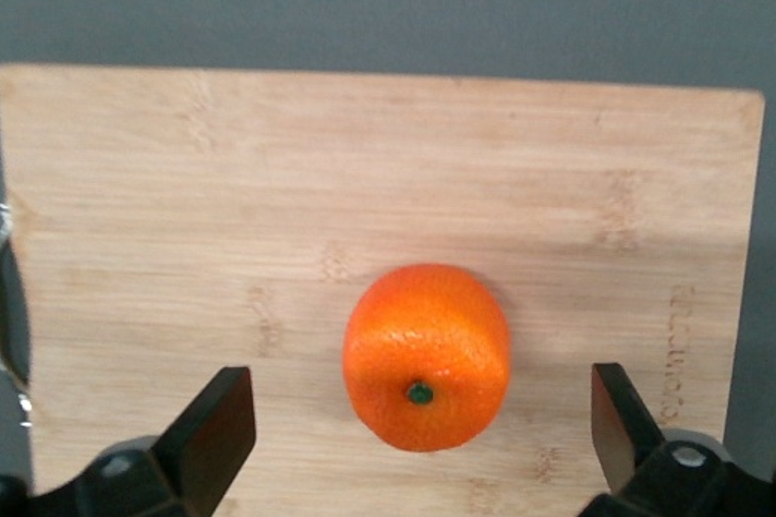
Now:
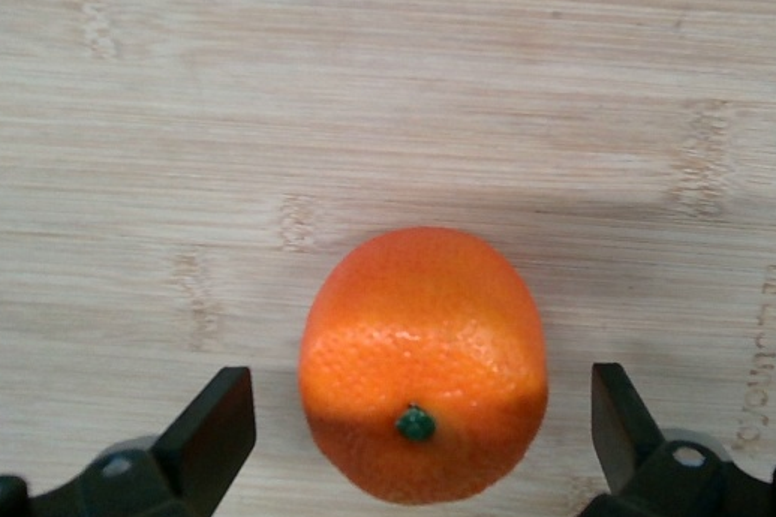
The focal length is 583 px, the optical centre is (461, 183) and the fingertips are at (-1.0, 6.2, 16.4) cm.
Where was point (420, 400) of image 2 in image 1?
[422, 377]
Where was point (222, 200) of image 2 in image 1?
[283, 247]
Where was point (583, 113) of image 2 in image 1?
[534, 181]
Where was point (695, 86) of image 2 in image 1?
[612, 161]
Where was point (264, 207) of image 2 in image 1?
[312, 251]
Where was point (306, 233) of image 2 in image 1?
[342, 269]
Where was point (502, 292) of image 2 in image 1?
[477, 306]
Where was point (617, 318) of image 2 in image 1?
[566, 326]
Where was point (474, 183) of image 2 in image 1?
[460, 232]
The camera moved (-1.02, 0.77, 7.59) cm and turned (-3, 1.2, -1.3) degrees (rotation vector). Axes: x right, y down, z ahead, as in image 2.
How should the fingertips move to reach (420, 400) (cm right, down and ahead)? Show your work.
Match in image 1: (422, 377)
Lens distortion: small
Without the rotation = (422, 377) rotated by (3, -1.2, 1.3) degrees = (406, 343)
Parallax in y = 343 - 400 = -57 px
Pixels from centre = 343 - 183 = 160 px
Depth = (focal length * move down - pixels from centre * move ahead) / parallax = (583 * 0.77 - 160 * 7.59) / (-57) = (448.91 - 1214.4) / (-57) = -765.49 / (-57) = 13.4 cm
Right of the camera = (x - centre x) * depth / focal length = (420 - 461) * 13.4 / 583 = -0.9 cm
Down from the camera = (y - centre y) * depth / focal length = (400 - 183) * 13.4 / 583 = 5.0 cm
From the fingertips = (right, down, depth) - fingertips = (-0.9, 5.0, 13.4) - (-1.0, 6.2, 16.4) = (0.1, -1.2, -3.0) cm
Would the fingertips close on that exact spot? maybe
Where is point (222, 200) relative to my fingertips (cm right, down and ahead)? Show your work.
Match in image 1: (283, 247)
Lens distortion: small
Without the rotation = (283, 247) rotated by (3, -1.2, 1.3) degrees = (269, 212)
Parallax in x = 269 - 222 = 47 px
Pixels from centre = 269 - 461 = -192 px
Depth = (focal length * move right - pixels from centre * move ahead) / parallax = (583 * (-1.02) - (-192) * 7.59) / 47 = (-594.66 - (-1457.28)) / 47 = 862.62 / 47 = 18.4 cm
Right of the camera = (x - centre x) * depth / focal length = (222 - 461) * 18.4 / 583 = -7.5 cm
Down from the camera = (y - centre y) * depth / focal length = (200 - 183) * 18.4 / 583 = 0.5 cm
From the fingertips = (right, down, depth) - fingertips = (-7.5, 0.5, 18.4) - (-1.0, 6.2, 16.4) = (-6.5, -5.7, 2.0) cm
Would the fingertips close on that exact spot? no
